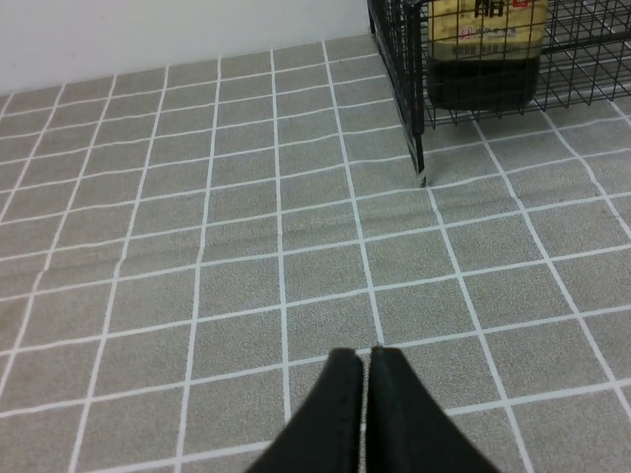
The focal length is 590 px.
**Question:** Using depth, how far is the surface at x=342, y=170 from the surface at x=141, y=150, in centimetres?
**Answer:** 15.9

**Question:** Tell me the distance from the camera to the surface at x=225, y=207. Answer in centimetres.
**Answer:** 38.4

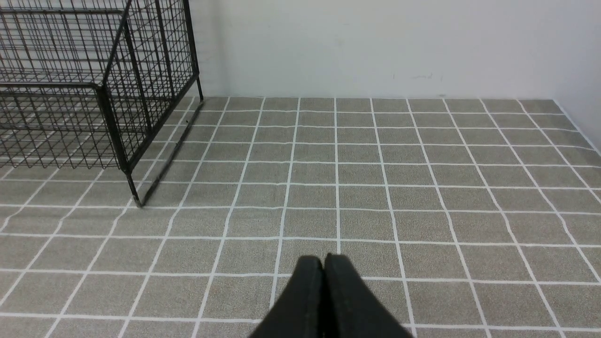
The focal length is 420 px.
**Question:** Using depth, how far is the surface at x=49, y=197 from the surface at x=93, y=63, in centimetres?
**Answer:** 24.3

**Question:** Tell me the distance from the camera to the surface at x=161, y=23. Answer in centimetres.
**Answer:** 51.6

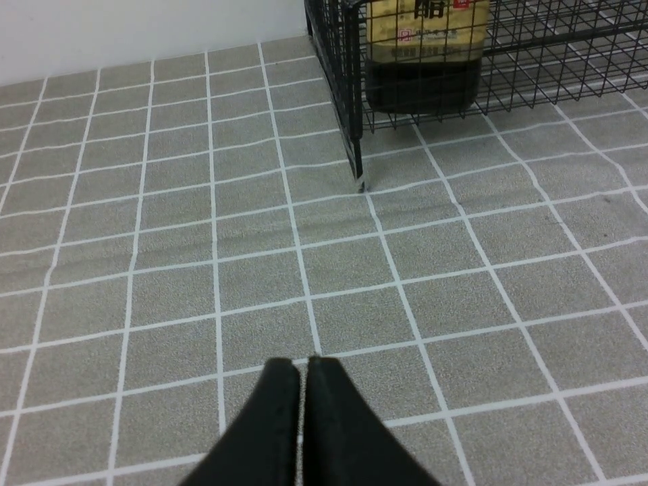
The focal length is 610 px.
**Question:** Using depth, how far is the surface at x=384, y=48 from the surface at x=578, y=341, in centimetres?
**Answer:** 18.1

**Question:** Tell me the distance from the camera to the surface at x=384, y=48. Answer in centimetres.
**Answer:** 34.0

